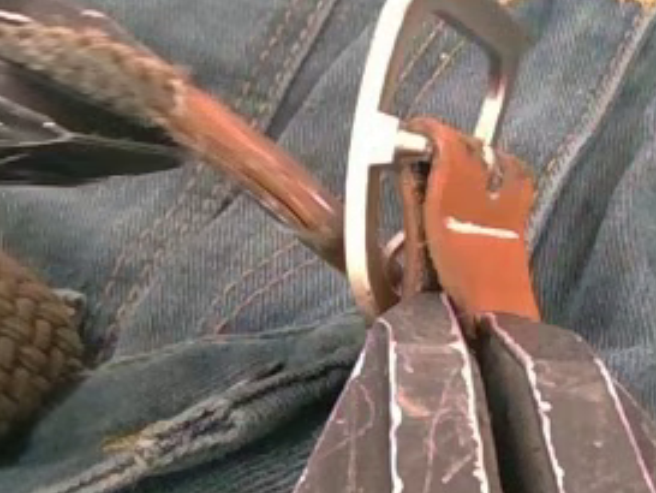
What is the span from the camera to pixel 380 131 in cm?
10.6

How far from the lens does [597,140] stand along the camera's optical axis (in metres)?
0.190

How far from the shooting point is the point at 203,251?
19.8 cm

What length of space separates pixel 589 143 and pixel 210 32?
99mm

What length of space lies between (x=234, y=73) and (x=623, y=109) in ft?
0.299

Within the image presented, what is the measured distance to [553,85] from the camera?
0.199 meters

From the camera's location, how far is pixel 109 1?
24.8cm

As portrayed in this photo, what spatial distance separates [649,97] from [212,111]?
0.102m

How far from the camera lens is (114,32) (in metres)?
0.143

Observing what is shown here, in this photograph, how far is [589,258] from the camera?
17.8 centimetres

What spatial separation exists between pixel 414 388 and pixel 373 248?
37mm

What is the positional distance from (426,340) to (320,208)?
0.055 metres

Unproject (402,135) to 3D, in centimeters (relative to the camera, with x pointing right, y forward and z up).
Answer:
(0.8, 10.6, 1.2)

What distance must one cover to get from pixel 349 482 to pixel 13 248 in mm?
162

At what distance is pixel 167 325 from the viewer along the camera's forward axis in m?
0.190

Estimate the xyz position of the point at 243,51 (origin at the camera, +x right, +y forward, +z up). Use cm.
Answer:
(-2.0, 22.9, 4.7)

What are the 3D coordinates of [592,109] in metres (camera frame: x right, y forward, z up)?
(0.055, 0.194, 0.029)

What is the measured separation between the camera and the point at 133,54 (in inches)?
5.44
